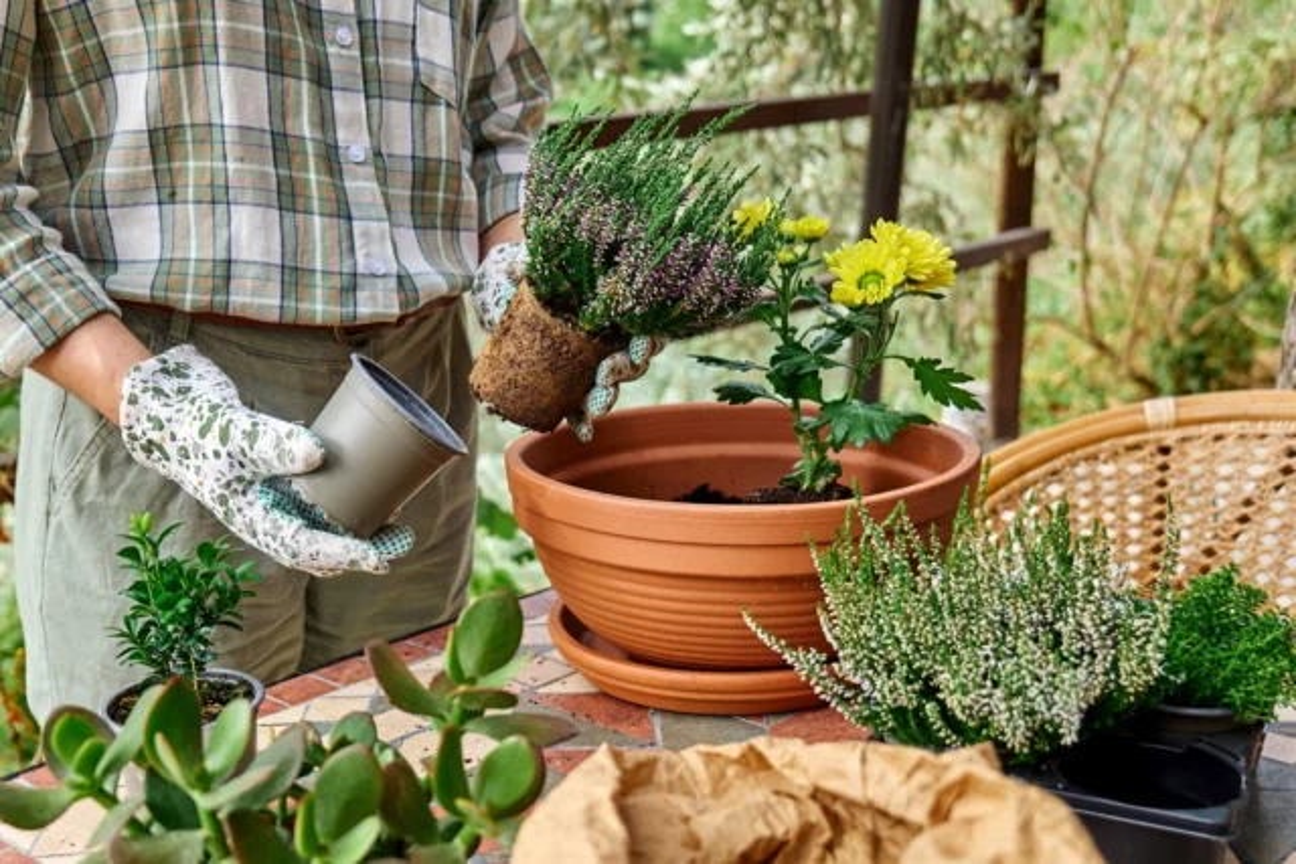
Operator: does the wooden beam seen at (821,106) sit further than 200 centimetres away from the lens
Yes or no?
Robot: Yes.
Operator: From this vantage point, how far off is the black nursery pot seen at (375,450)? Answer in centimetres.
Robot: Roughly 144 centimetres.
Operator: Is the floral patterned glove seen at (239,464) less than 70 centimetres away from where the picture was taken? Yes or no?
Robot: No.
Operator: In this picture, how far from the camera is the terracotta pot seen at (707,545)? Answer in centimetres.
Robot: Roughly 145 centimetres.
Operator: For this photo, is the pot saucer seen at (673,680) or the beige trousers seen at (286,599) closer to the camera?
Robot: The pot saucer.
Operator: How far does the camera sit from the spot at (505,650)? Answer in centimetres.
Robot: Roughly 115 centimetres.
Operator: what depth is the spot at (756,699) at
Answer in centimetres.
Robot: Roughly 150 centimetres.
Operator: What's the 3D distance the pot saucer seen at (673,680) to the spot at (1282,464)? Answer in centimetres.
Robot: Roughly 59 centimetres.
